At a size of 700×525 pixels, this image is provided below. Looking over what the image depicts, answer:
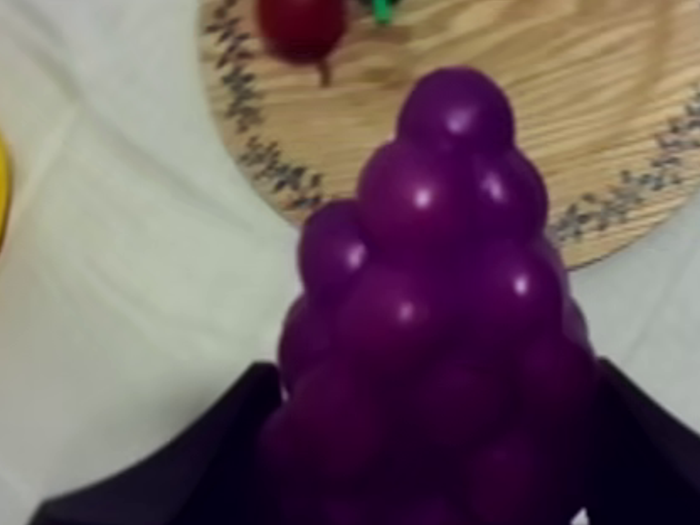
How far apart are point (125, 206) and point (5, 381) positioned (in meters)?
0.154

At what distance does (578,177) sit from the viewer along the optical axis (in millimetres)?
326

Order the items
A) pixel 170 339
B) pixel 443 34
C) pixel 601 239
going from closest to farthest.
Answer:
pixel 601 239 → pixel 443 34 → pixel 170 339

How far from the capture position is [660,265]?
0.323m

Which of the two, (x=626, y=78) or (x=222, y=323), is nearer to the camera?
(x=626, y=78)

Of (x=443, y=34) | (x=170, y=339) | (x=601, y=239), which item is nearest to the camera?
(x=601, y=239)

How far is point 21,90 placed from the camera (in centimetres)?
40.5

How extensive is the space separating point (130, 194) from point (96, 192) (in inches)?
1.02

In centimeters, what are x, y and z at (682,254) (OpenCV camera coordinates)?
(18.0, -0.4, 32.1)

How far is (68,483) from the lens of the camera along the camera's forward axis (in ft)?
1.275

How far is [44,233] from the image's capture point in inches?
15.60

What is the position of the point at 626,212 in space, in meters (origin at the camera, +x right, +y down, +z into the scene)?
(0.144, -0.026, 0.317)

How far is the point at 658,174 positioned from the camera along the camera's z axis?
31.5 cm

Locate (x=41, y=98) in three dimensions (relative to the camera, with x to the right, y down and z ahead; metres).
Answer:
(-0.214, -0.110, 0.401)

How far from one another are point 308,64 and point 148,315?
0.175m

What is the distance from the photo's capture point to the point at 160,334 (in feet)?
1.238

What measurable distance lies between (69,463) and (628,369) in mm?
350

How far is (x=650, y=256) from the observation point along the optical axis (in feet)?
1.065

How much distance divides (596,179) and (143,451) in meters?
0.308

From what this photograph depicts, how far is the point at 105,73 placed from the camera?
1.283ft

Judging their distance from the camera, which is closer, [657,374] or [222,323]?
[657,374]

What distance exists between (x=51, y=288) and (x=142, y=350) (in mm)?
79

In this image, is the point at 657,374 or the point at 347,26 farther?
the point at 347,26
